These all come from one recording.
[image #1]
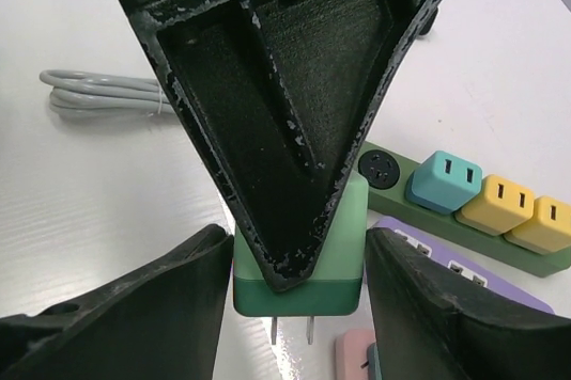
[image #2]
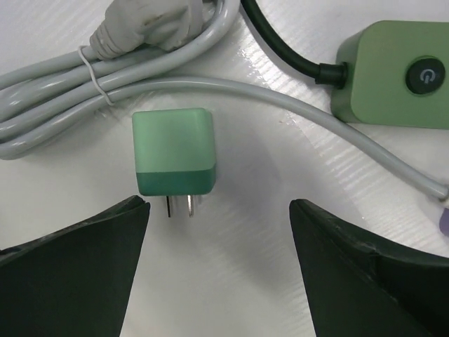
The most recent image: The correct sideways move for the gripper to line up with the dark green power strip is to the right.
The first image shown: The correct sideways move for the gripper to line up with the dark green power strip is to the right.
